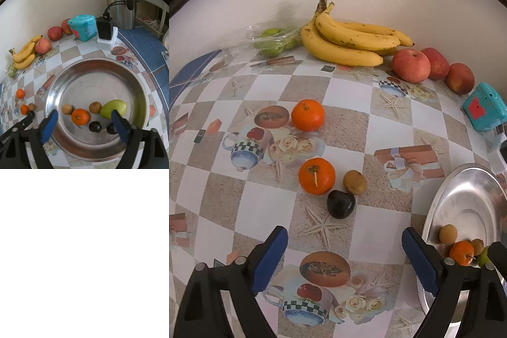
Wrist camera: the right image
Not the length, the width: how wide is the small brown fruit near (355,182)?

~2.5 cm

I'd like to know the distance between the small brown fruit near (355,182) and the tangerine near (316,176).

~3.8 cm

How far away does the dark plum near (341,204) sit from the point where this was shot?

~14.7 cm

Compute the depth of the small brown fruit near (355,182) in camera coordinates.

~15.4 cm

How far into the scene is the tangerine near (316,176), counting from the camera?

~14.0 cm

